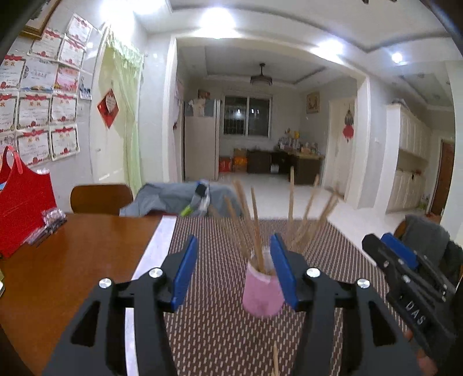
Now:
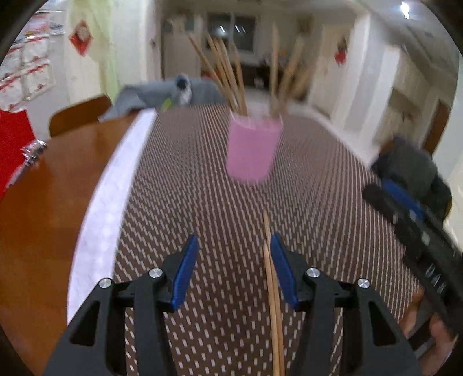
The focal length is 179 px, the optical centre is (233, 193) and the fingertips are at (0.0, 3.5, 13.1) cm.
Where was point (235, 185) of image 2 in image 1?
[250, 317]
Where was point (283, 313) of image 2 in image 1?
out of view
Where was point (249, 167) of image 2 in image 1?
[263, 308]
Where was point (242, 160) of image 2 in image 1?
[256, 301]
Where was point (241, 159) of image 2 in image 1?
[255, 301]
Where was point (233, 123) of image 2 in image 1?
[250, 274]
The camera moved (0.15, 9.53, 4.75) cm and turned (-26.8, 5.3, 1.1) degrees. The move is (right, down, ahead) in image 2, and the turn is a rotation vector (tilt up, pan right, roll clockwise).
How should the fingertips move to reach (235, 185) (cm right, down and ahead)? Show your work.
In image 1: (250, 317)
Lens distortion: too large to triangulate
Estimated depth ≈ 29.2 cm
Right of the camera = (x - centre x) · depth / focal length = (235 - 233) · 29.2 / 179 = 0.3 cm
Down from the camera = (y - centre y) · depth / focal length = (185 - 193) · 29.2 / 179 = -1.3 cm
Offset = (right, down, depth) - fingertips = (0.3, -1.3, 29.2) - (0.0, 3.5, 13.1) = (0.3, -4.8, 16.1) cm
Between the fingers? no
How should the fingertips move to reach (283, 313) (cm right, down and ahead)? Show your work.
In image 1: out of view, so can't triangulate
Estimated depth ≈ 15.7 cm
Right of the camera ≈ 5.5 cm
Down from the camera ≈ 13.2 cm
Offset = (right, down, depth) - fingertips = (5.5, 13.2, 15.7) - (0.0, 3.5, 13.1) = (5.5, 9.7, 2.6) cm
Between the fingers? no
